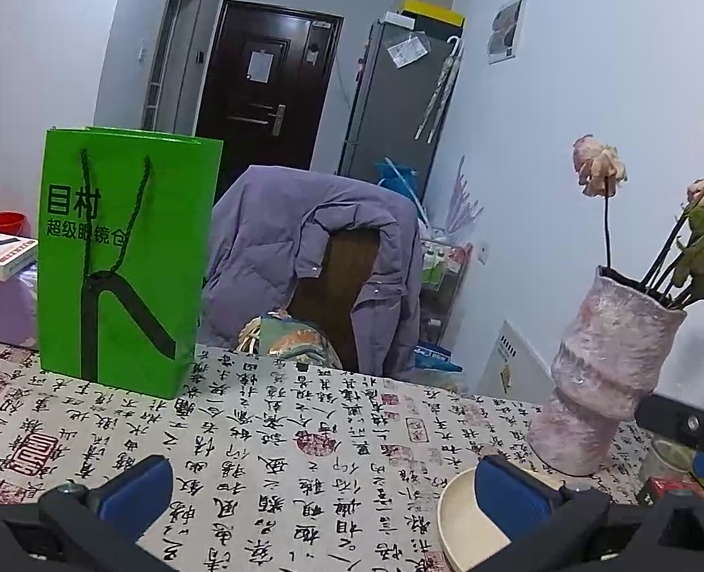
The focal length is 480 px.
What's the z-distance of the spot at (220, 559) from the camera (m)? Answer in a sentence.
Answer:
The camera is separated from the spot at (220, 559) by 0.31 metres.
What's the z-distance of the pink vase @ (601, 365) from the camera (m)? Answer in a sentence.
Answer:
The camera is separated from the pink vase @ (601, 365) by 0.48 metres.
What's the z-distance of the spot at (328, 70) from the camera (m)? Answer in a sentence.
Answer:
The camera is separated from the spot at (328, 70) by 4.40 metres.
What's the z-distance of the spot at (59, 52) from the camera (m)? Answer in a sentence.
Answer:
The camera is separated from the spot at (59, 52) by 2.11 metres.
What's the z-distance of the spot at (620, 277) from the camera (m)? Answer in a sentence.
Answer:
The camera is separated from the spot at (620, 277) by 0.51 metres.
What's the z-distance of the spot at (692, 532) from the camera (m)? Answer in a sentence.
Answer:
The camera is separated from the spot at (692, 532) by 0.07 metres.
